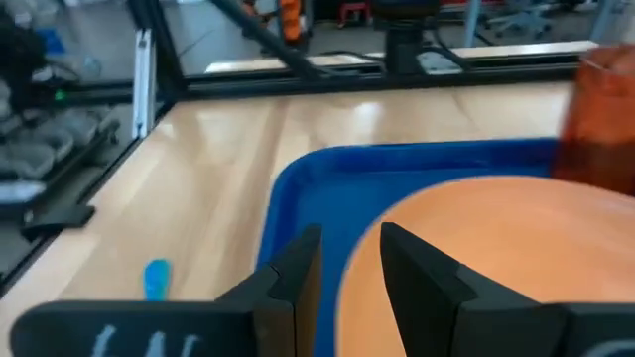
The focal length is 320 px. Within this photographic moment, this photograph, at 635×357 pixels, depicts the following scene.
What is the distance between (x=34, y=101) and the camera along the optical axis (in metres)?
0.506

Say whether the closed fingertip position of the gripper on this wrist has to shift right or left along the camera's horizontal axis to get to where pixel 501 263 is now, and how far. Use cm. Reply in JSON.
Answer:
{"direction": "right", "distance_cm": 11.4}

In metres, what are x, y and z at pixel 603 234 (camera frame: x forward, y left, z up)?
(0.214, -0.191, -0.037)

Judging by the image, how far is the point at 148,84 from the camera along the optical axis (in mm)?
434

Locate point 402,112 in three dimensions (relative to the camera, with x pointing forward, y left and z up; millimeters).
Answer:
(422, -110, 88)

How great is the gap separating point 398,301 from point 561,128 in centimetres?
25.0

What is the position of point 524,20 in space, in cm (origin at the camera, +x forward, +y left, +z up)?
(339.7, -219.5, 170.1)

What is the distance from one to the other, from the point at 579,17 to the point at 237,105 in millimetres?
4317

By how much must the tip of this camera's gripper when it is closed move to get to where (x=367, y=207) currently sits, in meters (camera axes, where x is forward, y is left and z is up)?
(0.175, -0.032, -0.007)

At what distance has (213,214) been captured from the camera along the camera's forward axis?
0.963 feet

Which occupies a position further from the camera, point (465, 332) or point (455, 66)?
point (455, 66)

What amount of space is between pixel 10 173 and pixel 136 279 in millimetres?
1864

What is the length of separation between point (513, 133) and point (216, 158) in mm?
340

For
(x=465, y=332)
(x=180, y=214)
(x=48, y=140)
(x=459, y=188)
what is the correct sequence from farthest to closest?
1. (x=48, y=140)
2. (x=180, y=214)
3. (x=459, y=188)
4. (x=465, y=332)

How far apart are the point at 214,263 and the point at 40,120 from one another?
2270 millimetres

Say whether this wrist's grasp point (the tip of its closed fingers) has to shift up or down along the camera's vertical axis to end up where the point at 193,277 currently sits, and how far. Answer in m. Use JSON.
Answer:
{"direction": "down", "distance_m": 0.055}

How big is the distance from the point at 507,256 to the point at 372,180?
5.18 inches

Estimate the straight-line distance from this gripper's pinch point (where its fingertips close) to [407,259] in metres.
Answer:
0.032

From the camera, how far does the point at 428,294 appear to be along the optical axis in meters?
0.069

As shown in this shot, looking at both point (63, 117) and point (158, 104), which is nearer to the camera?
point (158, 104)

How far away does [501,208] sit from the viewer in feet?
0.760

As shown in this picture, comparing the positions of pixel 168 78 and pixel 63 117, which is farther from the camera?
pixel 63 117

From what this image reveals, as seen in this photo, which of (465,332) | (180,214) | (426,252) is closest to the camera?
(465,332)

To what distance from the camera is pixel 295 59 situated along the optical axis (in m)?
0.468

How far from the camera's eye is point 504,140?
310mm

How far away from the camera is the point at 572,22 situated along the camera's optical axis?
3314 millimetres

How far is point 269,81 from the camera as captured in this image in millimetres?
493
